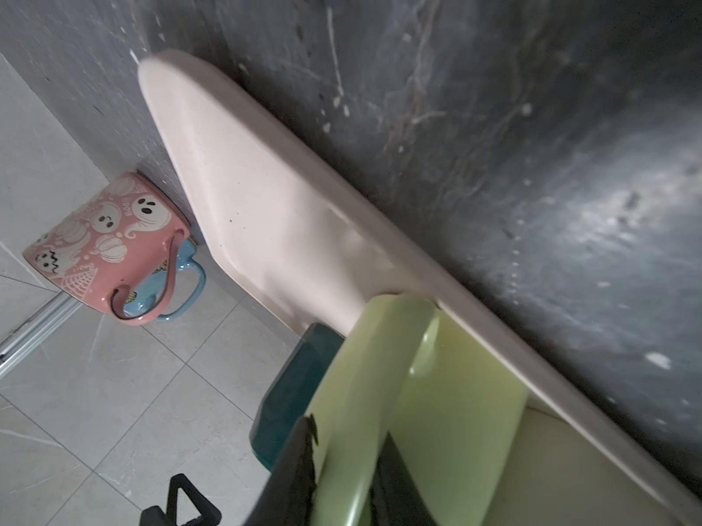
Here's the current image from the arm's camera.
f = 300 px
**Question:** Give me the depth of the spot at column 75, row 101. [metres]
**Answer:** That's 0.247 m.

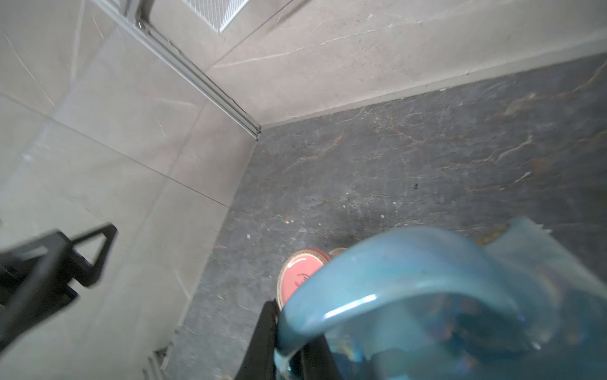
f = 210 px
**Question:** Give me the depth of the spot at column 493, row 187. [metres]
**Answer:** That's 0.265 m.

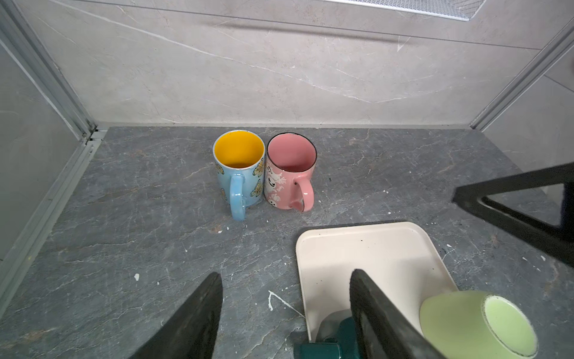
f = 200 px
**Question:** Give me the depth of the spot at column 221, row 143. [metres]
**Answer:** That's 0.345 m.

